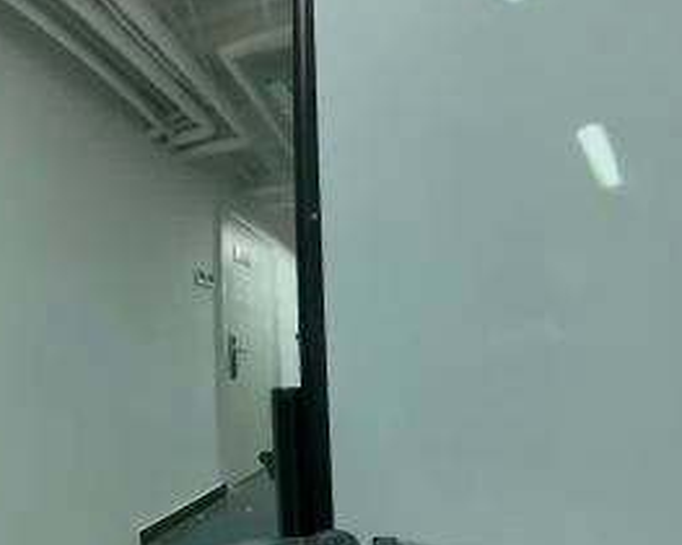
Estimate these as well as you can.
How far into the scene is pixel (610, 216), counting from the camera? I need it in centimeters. ~18.0 centimeters
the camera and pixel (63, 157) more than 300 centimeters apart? no
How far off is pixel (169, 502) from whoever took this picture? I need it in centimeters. ~175.1 centimeters
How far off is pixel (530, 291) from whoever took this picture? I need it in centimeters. ~19.3 centimeters
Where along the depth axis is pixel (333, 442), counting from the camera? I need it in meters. ~0.230 meters
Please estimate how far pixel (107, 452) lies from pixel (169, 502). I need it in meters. ~0.541 meters
